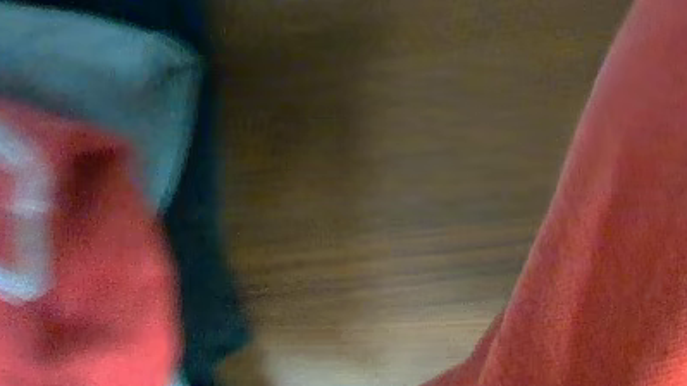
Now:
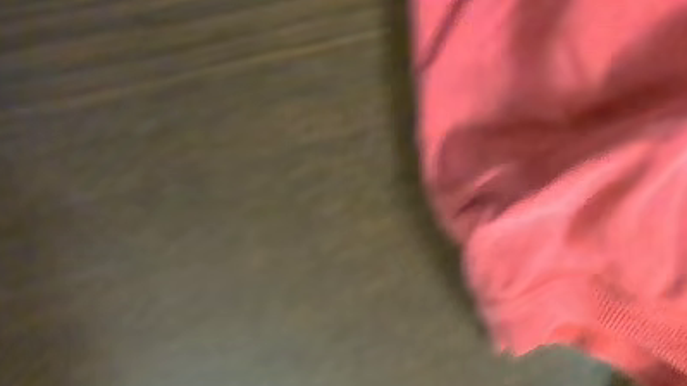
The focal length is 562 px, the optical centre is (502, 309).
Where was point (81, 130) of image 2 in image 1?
out of view
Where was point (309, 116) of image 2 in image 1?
out of view
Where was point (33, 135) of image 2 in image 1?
out of view
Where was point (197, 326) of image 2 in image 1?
[481, 39]
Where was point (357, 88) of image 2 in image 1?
out of view
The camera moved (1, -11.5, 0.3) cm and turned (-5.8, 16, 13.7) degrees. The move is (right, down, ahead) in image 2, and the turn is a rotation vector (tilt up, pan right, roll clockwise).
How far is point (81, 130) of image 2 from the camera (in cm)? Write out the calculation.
Same point in image 1: out of view, so can't triangulate
Estimated depth: about 15.9 cm
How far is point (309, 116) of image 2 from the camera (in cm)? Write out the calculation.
Same point in image 1: out of view, so can't triangulate
Estimated depth: about 16.7 cm
